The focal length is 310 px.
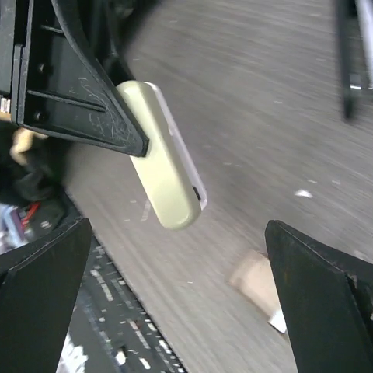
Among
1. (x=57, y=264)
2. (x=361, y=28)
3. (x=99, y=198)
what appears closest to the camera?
(x=57, y=264)

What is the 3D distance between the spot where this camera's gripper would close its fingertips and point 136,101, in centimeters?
9.1

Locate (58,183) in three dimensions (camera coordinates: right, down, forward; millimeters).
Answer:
(-197, -5, 467)

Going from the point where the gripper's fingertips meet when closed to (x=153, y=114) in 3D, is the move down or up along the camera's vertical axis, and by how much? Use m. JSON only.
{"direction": "up", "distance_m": 0.066}

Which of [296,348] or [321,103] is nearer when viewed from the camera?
[296,348]

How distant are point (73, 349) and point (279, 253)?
1.072ft

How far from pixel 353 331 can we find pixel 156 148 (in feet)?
0.489

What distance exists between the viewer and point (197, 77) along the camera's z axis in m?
0.370

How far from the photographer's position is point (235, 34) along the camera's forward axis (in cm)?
35.6

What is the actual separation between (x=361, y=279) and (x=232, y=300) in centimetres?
21.2

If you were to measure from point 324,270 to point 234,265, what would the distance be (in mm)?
197

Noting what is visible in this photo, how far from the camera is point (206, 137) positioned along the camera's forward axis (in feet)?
1.108

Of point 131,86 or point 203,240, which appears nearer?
point 131,86

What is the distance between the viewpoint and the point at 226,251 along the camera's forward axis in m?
0.288

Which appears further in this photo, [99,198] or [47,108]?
[99,198]

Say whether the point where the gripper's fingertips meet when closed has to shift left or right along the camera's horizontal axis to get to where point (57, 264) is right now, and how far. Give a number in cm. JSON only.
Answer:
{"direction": "left", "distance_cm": 4.3}

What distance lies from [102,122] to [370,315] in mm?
162

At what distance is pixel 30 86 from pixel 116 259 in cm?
23.5

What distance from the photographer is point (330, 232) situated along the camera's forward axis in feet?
0.804

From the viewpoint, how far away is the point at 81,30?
182 millimetres

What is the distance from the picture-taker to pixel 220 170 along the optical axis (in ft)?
1.040

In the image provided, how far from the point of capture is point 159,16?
44.4 cm

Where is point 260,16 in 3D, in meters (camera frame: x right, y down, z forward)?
(0.083, -0.190, 0.343)

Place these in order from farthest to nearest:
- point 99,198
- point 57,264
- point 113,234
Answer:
1. point 99,198
2. point 113,234
3. point 57,264

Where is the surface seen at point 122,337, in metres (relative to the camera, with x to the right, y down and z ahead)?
(-0.069, 0.163, 0.325)

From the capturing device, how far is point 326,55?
288 mm

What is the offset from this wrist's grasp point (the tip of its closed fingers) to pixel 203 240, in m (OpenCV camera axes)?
(0.021, 0.034, 0.156)
